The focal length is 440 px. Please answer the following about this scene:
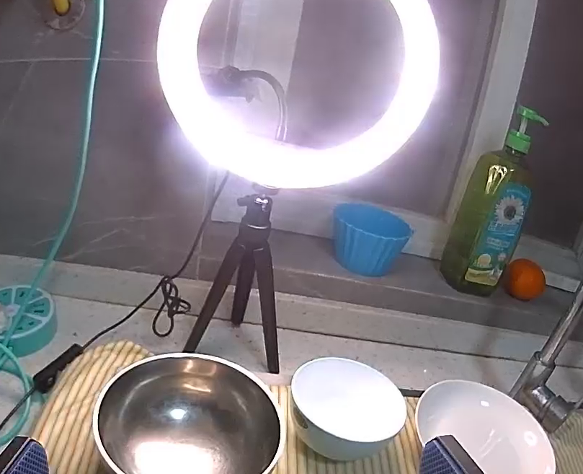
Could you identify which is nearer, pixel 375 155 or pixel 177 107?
pixel 177 107

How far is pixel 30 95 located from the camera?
452 millimetres

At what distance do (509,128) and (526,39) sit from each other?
150mm

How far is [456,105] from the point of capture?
63.6 centimetres

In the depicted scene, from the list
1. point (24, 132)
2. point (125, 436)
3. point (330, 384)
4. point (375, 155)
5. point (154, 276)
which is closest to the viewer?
point (125, 436)

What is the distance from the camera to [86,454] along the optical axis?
314 millimetres

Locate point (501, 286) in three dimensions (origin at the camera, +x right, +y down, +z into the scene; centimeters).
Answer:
(34.9, 6.8, 67.3)

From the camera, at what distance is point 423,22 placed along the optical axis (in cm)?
37.0

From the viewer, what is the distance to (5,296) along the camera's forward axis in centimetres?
48.5

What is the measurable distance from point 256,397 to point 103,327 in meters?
0.274

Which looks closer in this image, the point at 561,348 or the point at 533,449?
the point at 533,449

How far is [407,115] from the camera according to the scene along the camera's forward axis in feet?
1.369

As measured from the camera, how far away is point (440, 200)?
0.701m

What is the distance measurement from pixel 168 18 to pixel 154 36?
13.3cm

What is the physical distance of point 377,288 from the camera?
1.953 feet

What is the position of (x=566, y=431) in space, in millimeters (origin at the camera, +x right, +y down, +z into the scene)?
(372, 232, 461)

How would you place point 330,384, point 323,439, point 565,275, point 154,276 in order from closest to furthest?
point 323,439
point 330,384
point 154,276
point 565,275

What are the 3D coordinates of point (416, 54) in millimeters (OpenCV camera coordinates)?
(121, -176, 387)

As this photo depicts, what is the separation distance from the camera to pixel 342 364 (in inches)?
16.49

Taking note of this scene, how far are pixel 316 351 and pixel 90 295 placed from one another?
1.043ft

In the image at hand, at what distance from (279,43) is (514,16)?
359 millimetres

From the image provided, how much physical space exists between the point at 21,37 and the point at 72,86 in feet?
0.307

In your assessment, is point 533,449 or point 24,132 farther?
point 24,132
